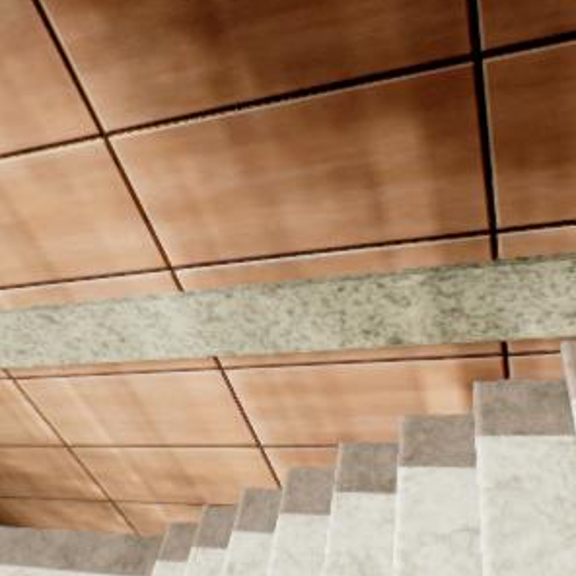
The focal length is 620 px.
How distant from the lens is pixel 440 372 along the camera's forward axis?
2.16 m

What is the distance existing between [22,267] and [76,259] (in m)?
0.24

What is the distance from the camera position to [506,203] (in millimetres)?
1681

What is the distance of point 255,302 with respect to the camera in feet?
6.71

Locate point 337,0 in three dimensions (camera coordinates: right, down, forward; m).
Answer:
(0.11, -0.65, 1.40)

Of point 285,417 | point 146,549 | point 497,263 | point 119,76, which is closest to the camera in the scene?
point 119,76

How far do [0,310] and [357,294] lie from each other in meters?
1.38

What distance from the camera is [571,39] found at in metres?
1.39

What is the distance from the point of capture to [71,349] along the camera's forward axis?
239 centimetres

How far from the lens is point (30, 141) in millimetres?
1793

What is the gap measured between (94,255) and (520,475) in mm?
1497

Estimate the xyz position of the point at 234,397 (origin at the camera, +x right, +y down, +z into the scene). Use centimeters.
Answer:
(-22, 43, 247)

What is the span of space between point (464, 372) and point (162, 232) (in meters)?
1.11

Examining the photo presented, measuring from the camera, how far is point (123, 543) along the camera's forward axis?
347cm

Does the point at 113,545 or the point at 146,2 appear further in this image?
the point at 113,545

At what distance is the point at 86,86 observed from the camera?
5.39ft

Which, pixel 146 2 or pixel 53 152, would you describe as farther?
pixel 53 152

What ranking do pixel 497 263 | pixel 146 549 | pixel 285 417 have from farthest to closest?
1. pixel 146 549
2. pixel 285 417
3. pixel 497 263

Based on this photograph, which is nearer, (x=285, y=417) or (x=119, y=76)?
(x=119, y=76)

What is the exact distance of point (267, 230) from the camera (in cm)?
187

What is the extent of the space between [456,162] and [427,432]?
1.06 meters

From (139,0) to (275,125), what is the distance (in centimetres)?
45

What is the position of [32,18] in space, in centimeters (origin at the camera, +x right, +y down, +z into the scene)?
(-65, -69, 154)
